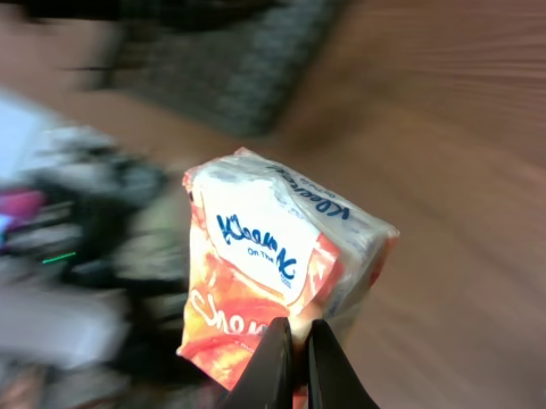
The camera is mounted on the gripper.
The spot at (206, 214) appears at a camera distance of 11.3 cm.
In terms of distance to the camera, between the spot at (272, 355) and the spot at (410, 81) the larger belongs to the spot at (410, 81).
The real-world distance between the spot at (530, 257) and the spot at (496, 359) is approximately 8.0 cm.
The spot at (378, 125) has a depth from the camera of 44.5 cm.
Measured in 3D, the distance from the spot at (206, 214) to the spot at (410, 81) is 39.6 cm.
